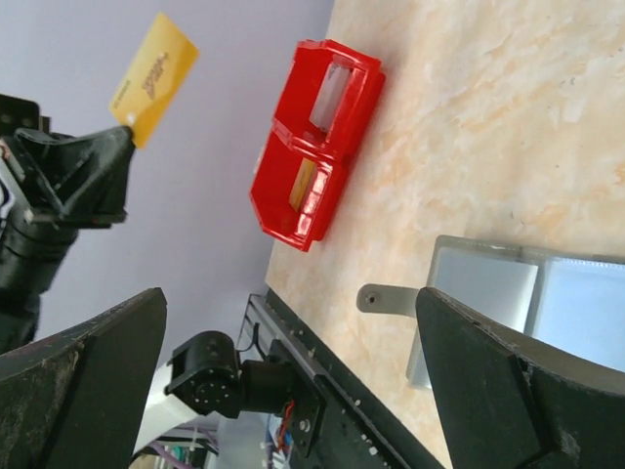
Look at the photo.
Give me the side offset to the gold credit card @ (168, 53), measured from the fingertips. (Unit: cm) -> left 9 cm
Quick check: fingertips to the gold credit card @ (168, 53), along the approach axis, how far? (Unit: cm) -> roughly 20 cm
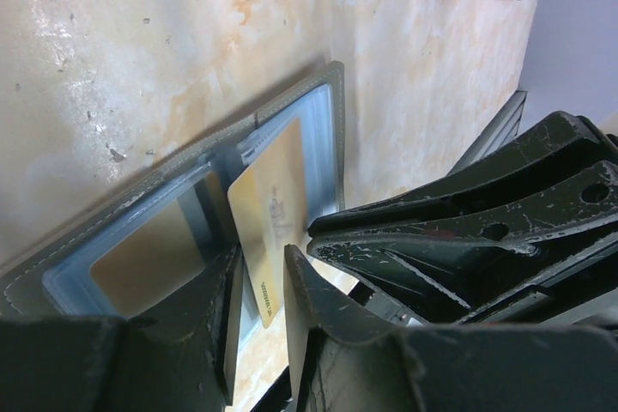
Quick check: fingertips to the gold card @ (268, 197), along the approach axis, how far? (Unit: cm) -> roughly 2 cm
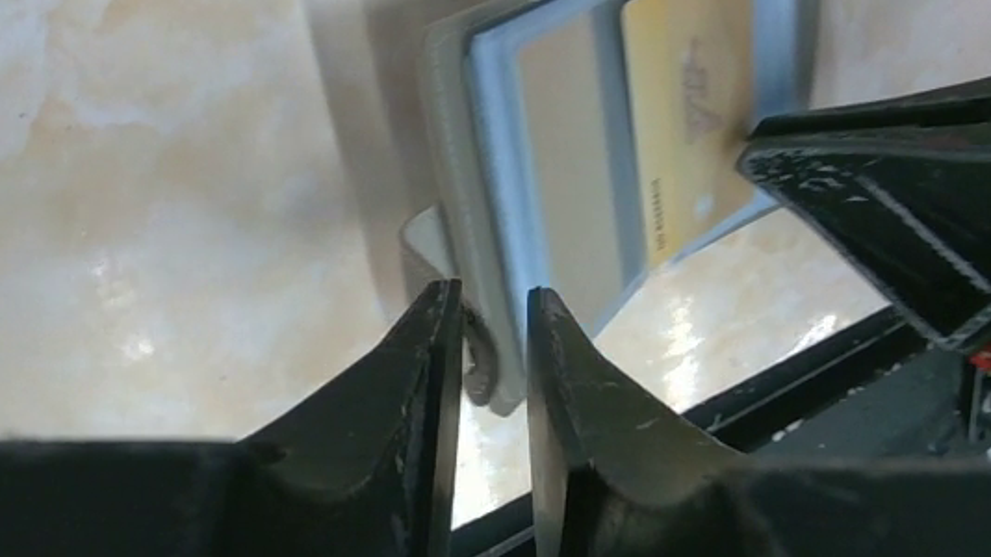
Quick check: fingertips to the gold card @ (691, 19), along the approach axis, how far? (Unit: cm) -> roughly 11 cm
